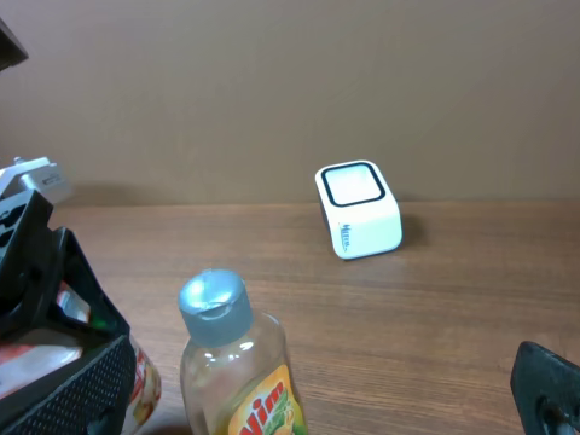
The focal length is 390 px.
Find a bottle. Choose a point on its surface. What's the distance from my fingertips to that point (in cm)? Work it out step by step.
Where the fingertips would meet: at (322, 360), depth ≈ 9.5 cm
Bottle: at (239, 393), depth ≈ 18.6 cm
Ahead = object depth − fingertip depth = 18.6 − 9.5 = 9.1 cm
Right of the fingertips ≈ -4.0 cm
Down from the fingertips ≈ 4.9 cm
Distance = √(ahead² + right² + down²) = √(9.1² + (-4.0)² + 4.9²) = 11.1 cm
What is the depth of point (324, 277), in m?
0.470
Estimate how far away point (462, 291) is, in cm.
41.1
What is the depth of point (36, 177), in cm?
23.7
